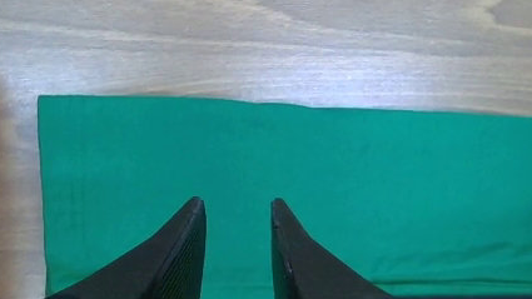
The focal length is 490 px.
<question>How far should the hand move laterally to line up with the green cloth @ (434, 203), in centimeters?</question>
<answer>12.5 cm right, more or less.</answer>
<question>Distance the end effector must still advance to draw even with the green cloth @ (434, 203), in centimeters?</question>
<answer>About 9.7 cm, forward only.</answer>
